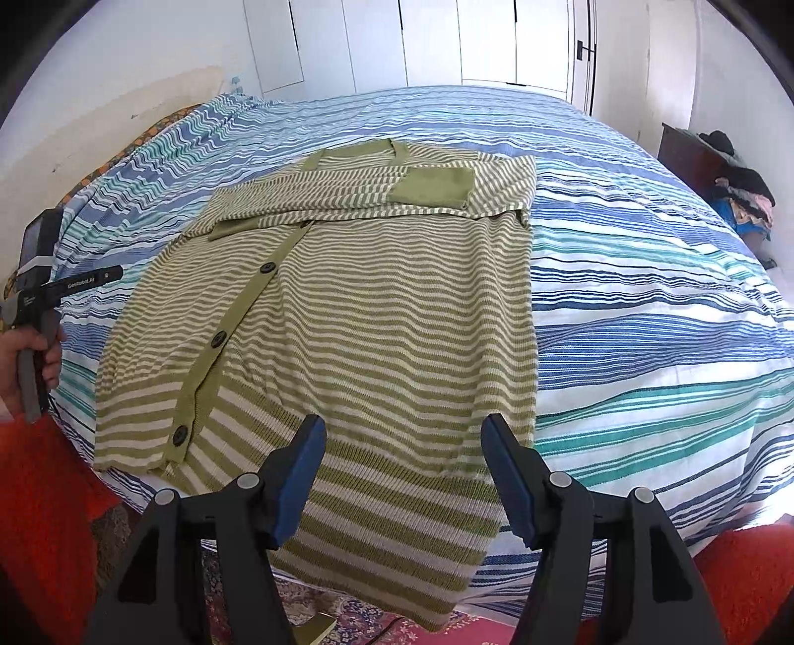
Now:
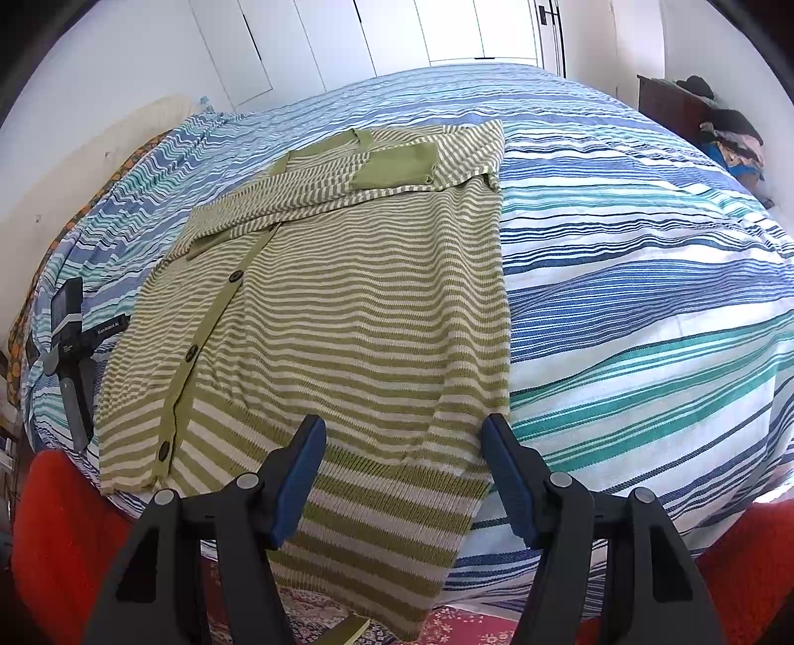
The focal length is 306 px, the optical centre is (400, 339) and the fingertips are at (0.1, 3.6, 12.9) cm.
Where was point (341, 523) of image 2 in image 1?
[384, 525]
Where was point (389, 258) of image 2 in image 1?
[429, 278]
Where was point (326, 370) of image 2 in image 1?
[368, 378]
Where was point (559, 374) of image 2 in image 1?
[576, 404]
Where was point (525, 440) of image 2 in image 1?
[546, 455]
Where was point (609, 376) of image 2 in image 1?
[617, 411]
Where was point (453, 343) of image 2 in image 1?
[486, 365]
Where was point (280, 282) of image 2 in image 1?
[318, 282]
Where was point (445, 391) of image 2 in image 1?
[477, 407]
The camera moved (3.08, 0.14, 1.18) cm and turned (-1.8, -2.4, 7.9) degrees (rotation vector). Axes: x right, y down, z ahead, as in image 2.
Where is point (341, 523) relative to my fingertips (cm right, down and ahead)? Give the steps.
Match in image 1: (384, 525)
Lens distortion: too large to triangulate
Estimated depth: about 10.8 cm
Right of the camera: about -2.4 cm
Down from the camera: about 7.5 cm
From the fingertips = (right, down, depth) - fingertips = (-2.4, 7.5, 10.8) - (0.1, 3.6, 12.9) = (-2.5, 3.9, -2.1) cm
Between the fingers? no
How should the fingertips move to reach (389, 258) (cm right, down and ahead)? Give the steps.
Match in image 1: (429, 278)
Lens distortion: small
Corrected for the turn = (429, 278) rotated by (1.8, 2.4, -7.9) degrees = (433, 263)
Disparity in x = 433 - 389 = 44 px
Pixels from centre = 433 - 400 = 33 px
Depth = (focal length * move right - pixels from centre * move ahead) / disparity = (306 * 3.08 - 33 * 1.18) / 44 = (942.48 - 38.94) / 44 = 903.54 / 44 = 20.5 cm
Right of the camera: about -0.8 cm
Down from the camera: about -5.6 cm
From the fingertips = (right, down, depth) - fingertips = (-0.8, -5.6, 20.5) - (0.1, 3.6, 12.9) = (-0.9, -9.2, 7.6) cm
Between the fingers? no
